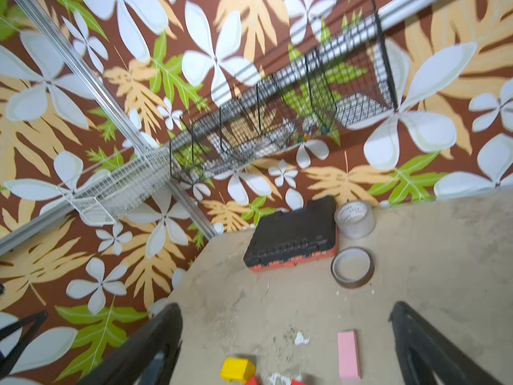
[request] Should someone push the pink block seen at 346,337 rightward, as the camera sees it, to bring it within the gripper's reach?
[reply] no
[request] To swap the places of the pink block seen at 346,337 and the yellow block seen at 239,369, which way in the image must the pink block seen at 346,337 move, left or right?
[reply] left
